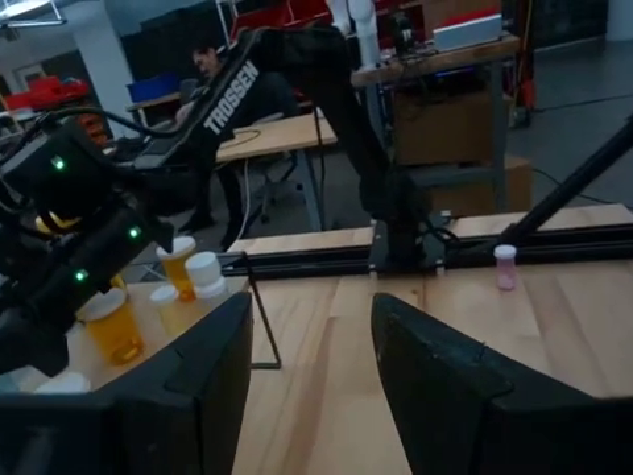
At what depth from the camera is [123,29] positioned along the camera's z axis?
16.099 ft

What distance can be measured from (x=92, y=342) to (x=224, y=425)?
456 mm

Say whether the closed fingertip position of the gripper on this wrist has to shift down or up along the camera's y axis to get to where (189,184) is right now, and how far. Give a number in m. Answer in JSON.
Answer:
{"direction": "up", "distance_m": 0.071}

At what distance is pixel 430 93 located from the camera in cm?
260.0

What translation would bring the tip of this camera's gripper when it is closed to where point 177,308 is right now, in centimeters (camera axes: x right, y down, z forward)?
(-13.8, 4.9, 29.9)

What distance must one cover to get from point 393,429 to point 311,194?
2.265 m

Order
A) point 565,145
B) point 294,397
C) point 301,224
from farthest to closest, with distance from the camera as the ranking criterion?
1. point 565,145
2. point 301,224
3. point 294,397

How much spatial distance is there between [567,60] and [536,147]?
277.5 cm

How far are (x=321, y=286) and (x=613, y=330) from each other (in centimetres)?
41.4

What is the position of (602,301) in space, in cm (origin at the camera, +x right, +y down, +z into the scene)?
(37.2, 8.4, 58.6)

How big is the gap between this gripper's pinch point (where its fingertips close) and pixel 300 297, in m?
0.637

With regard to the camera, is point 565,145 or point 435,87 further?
point 565,145

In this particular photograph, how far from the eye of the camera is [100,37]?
4.895 meters

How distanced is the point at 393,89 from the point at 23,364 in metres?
2.541

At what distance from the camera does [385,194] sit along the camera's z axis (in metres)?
0.670

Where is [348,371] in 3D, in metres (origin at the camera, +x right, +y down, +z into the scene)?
(0.041, 0.174, 0.556)

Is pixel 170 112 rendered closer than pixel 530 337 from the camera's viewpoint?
No

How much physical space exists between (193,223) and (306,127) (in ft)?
4.470

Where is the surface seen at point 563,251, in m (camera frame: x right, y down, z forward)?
(0.379, 0.022, 0.687)

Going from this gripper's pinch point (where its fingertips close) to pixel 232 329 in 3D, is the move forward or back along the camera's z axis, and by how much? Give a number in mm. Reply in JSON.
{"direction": "back", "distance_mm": 30}

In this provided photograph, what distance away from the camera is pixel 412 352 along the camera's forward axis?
0.084m

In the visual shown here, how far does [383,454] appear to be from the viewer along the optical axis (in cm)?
43.9

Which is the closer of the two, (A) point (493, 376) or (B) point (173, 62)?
(A) point (493, 376)

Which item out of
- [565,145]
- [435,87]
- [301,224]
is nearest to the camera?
[435,87]

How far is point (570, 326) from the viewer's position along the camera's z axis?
556 mm

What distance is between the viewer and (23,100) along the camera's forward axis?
398.1 centimetres

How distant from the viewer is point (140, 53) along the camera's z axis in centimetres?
498.6
